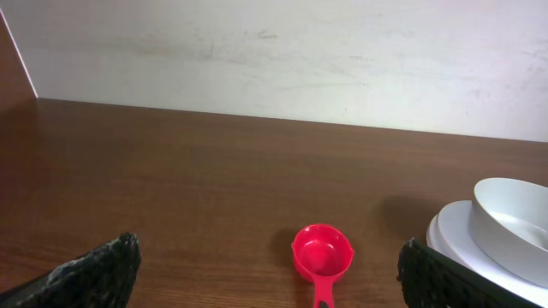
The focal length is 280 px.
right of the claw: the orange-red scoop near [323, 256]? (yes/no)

Yes.

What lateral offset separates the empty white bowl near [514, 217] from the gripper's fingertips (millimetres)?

272 millimetres to the right, roughly.

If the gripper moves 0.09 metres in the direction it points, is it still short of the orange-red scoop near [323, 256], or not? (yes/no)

Yes.

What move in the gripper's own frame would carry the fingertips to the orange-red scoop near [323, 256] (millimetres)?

Shift 52 millimetres to the right, 153 millimetres down and 145 millimetres forward.

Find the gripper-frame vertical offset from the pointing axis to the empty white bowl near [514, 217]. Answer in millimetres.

The TCP, moving up or down in the gripper's own frame to center on the empty white bowl near [514, 217], needs to go 130 millimetres down.

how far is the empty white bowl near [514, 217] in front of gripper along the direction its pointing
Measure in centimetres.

17.9 centimetres more.

